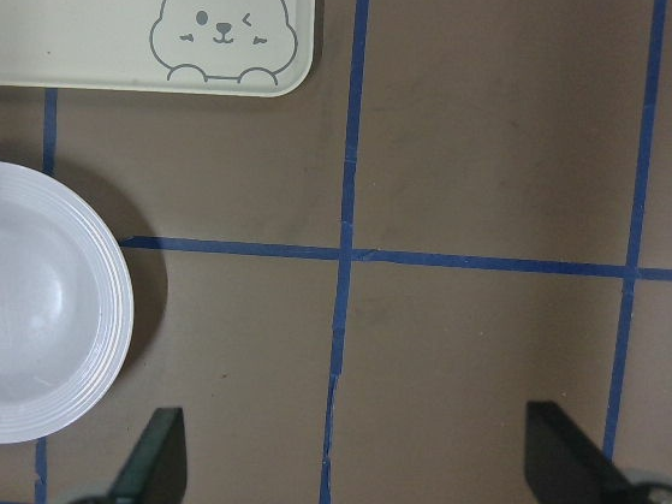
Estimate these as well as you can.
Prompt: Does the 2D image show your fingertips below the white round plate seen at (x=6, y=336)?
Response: yes

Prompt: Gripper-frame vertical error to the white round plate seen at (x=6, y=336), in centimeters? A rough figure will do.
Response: 7 centimeters down

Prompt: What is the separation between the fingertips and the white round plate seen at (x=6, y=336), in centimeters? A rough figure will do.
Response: roughly 40 centimeters

